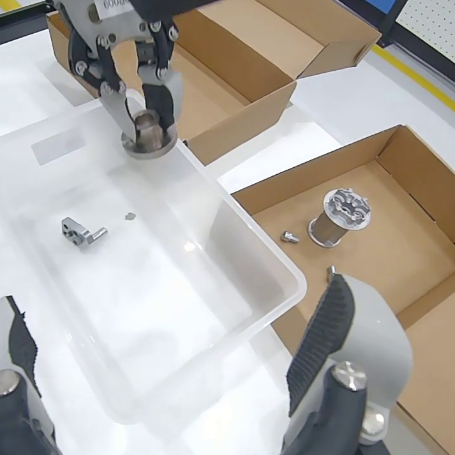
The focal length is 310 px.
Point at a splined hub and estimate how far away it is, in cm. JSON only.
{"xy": [339, 219], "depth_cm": 34.9}
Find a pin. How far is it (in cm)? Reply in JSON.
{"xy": [99, 235], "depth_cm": 36.6}
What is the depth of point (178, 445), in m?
0.297
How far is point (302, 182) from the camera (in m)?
0.407
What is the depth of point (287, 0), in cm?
52.3
